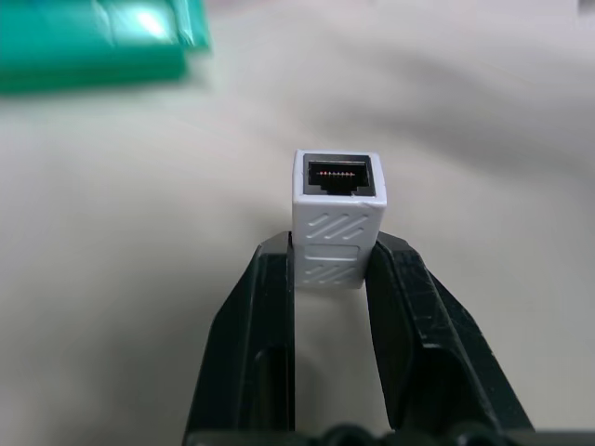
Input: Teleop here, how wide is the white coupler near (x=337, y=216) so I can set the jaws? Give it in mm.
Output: The white coupler near (x=337, y=216): about 20 mm.
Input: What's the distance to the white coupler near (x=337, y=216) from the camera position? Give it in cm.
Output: 8.2 cm from the camera.
